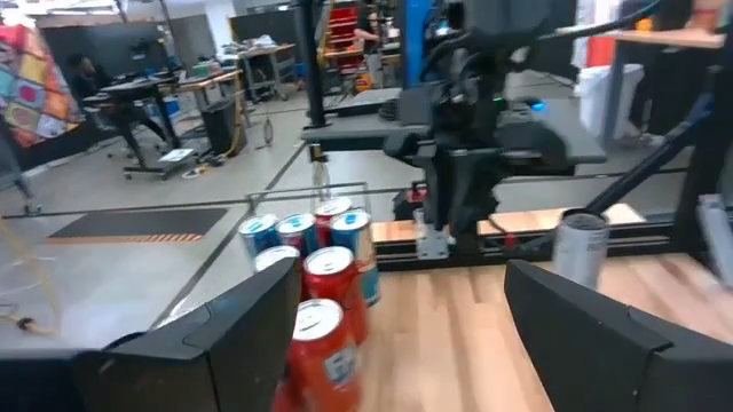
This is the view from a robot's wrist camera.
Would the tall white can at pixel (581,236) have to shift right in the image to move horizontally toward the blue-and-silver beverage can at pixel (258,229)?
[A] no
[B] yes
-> A
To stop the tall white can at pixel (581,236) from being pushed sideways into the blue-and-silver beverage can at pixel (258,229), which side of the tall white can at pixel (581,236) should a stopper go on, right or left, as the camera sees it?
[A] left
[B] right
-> A
